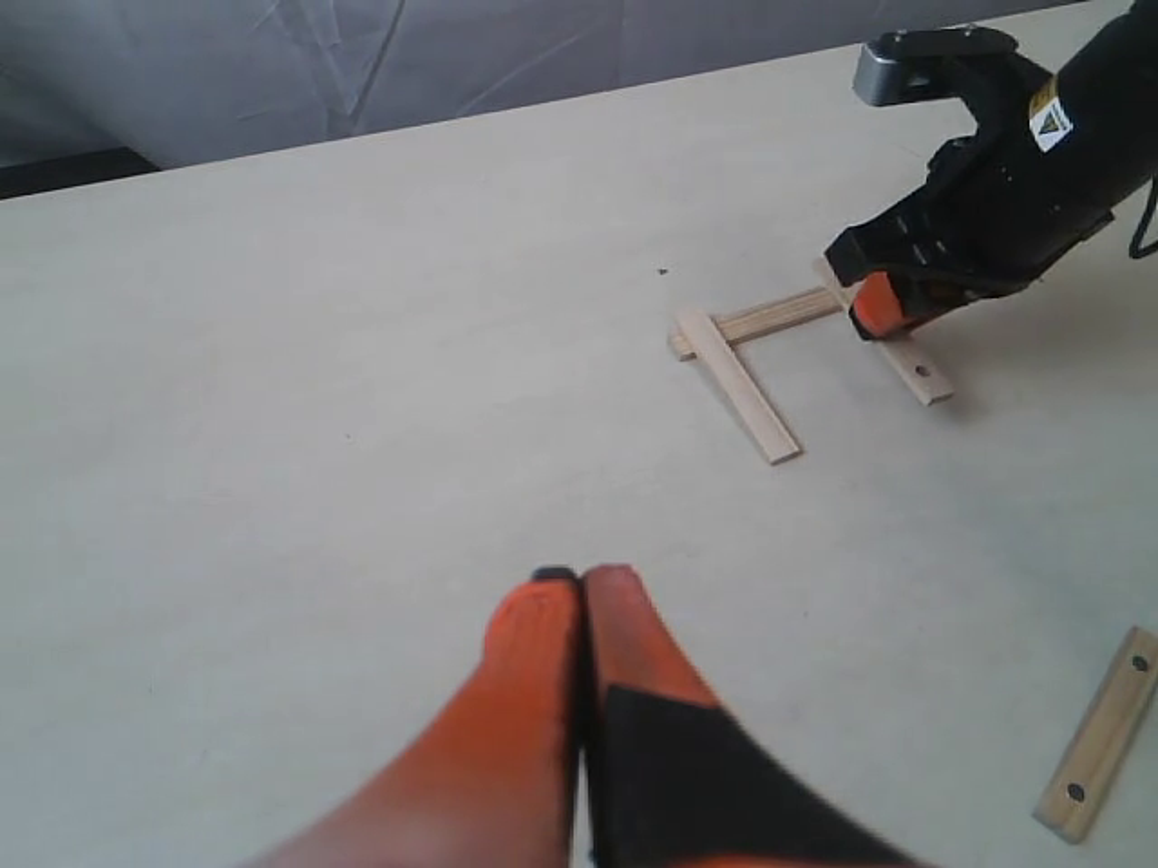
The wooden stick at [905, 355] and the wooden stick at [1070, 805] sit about 9.8 in from each other.
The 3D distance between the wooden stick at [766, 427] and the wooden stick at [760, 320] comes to 3.1 in.
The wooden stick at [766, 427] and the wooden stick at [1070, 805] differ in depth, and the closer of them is the wooden stick at [1070, 805].
